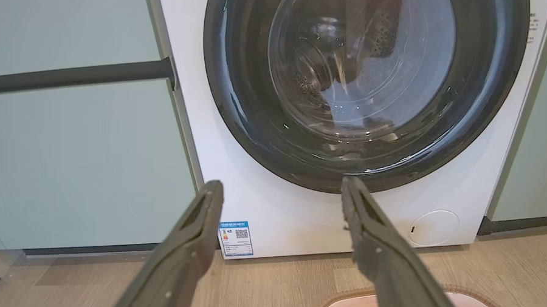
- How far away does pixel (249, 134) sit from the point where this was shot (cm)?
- I'd say 51.9 centimetres.
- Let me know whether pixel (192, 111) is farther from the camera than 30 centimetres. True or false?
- True.
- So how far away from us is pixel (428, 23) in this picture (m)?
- About 0.449 metres from the camera.
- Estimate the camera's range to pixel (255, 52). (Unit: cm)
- 47.0 centimetres, roughly.
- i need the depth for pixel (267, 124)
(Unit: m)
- Looks like 0.524 metres.
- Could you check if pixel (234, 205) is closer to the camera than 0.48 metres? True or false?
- False.
